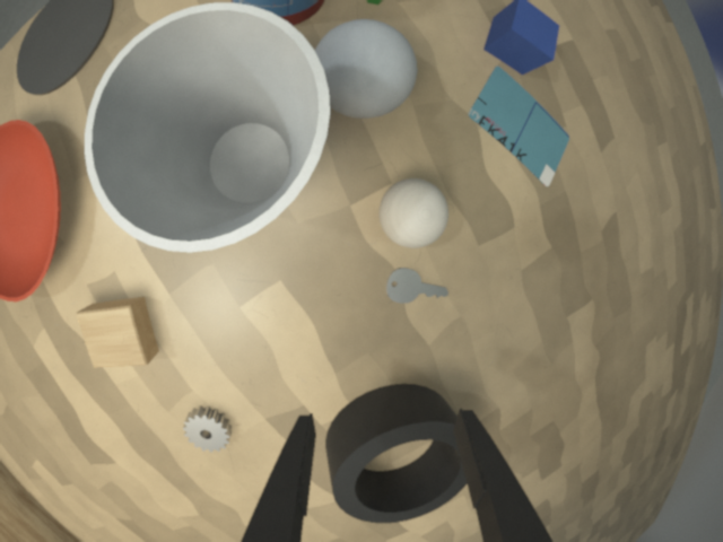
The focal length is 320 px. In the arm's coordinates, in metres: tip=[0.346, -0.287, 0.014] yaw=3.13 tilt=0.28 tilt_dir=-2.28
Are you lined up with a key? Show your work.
Key: pixel (410, 286)
Spot straight below the gripper: (354, 346)
Error right in the picture ≈ 0.037 m
Error up in the picture ≈ 0.040 m
Picture right, in the arm's axes = (cos(yaw), sin(yaw)) = (cos(3.13), sin(3.13)) = (-1.000, 0.012)
Picture up, in the arm's axes = (-sin(yaw), cos(yaw)) = (-0.012, -1.000)
Move = error right × picture right + error up × picture up = 0.037 × (-1.000, 0.012) + 0.040 × (-0.012, -1.000) = (-0.037, -0.040) m
Goal = tip + move = (0.346, -0.287) + (-0.037, -0.040) = (0.309, -0.327) m
Length of the move = √((-0.037)² + (-0.040)²) = 0.054 m
Lined up (within 0.02 m)? 0.054 ≥ 0.02, so no
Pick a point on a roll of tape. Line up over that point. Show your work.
Roll of tape: pixel (383, 430)
Spot straight below the gripper: (354, 346)
Error right in the picture ≈ 0.009 m
Error up in the picture ≈ -0.037 m
Picture right, in the arm's axes = (cos(yaw), sin(yaw)) = (cos(3.13), sin(3.13)) = (-1.000, 0.012)
Picture up, in the arm's axes = (-sin(yaw), cos(yaw)) = (-0.012, -1.000)
Move = error right × picture right + error up × picture up = 0.009 × (-1.000, 0.012) + (-0.037) × (-0.012, -1.000) = (-0.009, 0.037) m
Goal = tip + move = (0.346, -0.287) + (-0.009, 0.037) = (0.337, -0.250) m
Length of the move = √((-0.009)² + 0.037²) = 0.038 m
Already lined up (within 0.02 m)? 0.038 ≥ 0.02, so no
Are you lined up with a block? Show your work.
Block: pixel (119, 332)
Spot straight below the gripper: (354, 346)
Error right in the picture ≈ -0.150 m
Error up in the picture ≈ 0.024 m
Picture right, in the arm's axes = (cos(yaw), sin(yaw)) = (cos(3.13), sin(3.13)) = (-1.000, 0.012)
Picture up, in the arm's axes = (-sin(yaw), cos(yaw)) = (-0.012, -1.000)
Move = error right × picture right + error up × picture up = -0.150 × (-1.000, 0.012) + 0.024 × (-0.012, -1.000) = (0.150, -0.026) m
Goal = tip + move = (0.346, -0.287) + (0.150, -0.026) = (0.496, -0.313) m
Length of the move = √(0.150² + (-0.026)²) = 0.152 m
Lined up (within 0.02 m)? 0.152 ≥ 0.02, so no
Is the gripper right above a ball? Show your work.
Ball: pixel (414, 212)
Spot straight below the gripper: (354, 346)
Error right in the picture ≈ 0.026 m
Error up in the picture ≈ 0.088 m
Picture right, in the arm's axes = (cos(yaw), sin(yaw)) = (cos(3.13), sin(3.13)) = (-1.000, 0.012)
Picture up, in the arm's axes = (-sin(yaw), cos(yaw)) = (-0.012, -1.000)
Move = error right × picture right + error up × picture up = 0.026 × (-1.000, 0.012) + 0.088 × (-0.012, -1.000) = (-0.027, -0.088) m
Goal = tip + move = (0.346, -0.287) + (-0.027, -0.088) = (0.319, -0.375) m
Length of the move = √((-0.027)² + (-0.088)²) = 0.092 m
Lined up (within 0.02 m)? 0.092 ≥ 0.02, so no
